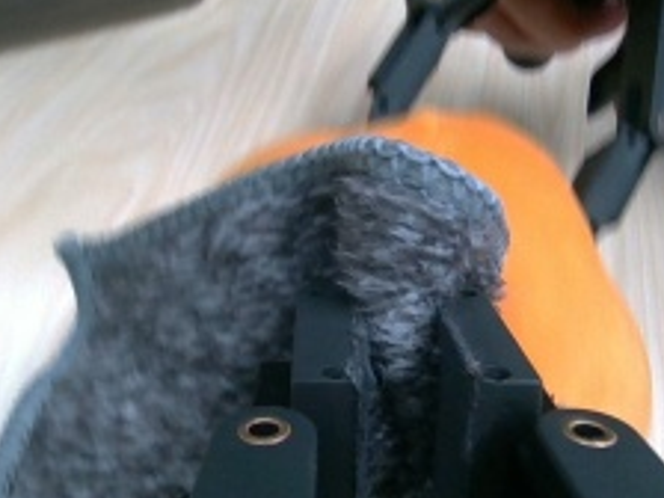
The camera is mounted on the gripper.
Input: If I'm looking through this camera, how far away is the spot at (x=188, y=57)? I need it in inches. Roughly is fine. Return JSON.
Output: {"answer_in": 12}
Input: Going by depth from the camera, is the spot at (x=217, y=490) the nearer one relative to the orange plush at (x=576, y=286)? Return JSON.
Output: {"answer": true}
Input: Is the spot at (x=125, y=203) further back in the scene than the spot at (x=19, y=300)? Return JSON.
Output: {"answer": true}
